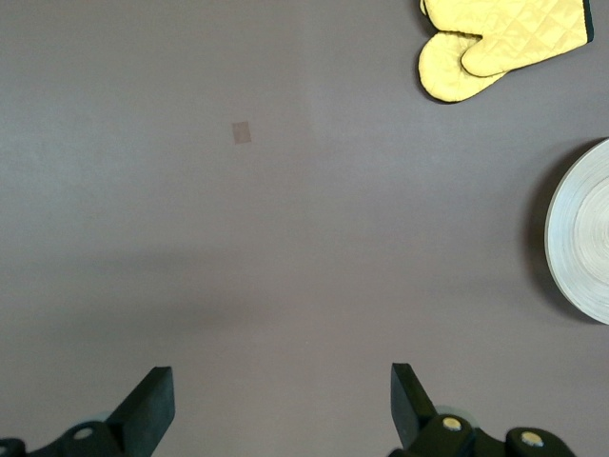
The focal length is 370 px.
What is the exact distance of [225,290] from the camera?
0.56 meters

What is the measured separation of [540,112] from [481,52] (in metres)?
0.14

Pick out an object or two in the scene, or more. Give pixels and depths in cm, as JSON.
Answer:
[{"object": "mitt", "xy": [495, 43], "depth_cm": 50.7}]

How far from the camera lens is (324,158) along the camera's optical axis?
543 mm

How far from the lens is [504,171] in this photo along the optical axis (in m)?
0.56

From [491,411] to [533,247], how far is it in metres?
0.28

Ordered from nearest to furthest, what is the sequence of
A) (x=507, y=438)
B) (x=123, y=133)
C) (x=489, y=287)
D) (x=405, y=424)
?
(x=507, y=438) < (x=405, y=424) < (x=123, y=133) < (x=489, y=287)

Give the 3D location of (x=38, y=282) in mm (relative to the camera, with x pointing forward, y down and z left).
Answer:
(547, 74, 403)

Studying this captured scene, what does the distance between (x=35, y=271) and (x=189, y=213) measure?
0.25 meters

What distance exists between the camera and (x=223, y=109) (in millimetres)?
528

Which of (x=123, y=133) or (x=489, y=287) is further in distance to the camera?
(x=489, y=287)

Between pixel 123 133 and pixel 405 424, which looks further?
pixel 123 133

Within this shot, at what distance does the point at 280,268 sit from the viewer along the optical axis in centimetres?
56.0

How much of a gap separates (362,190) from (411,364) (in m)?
0.29

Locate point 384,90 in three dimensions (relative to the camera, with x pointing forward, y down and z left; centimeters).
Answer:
(53.6, -20.7, -11.3)

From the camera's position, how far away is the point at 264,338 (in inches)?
22.54

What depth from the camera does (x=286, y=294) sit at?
0.56 metres

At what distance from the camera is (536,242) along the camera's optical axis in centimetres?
57.3
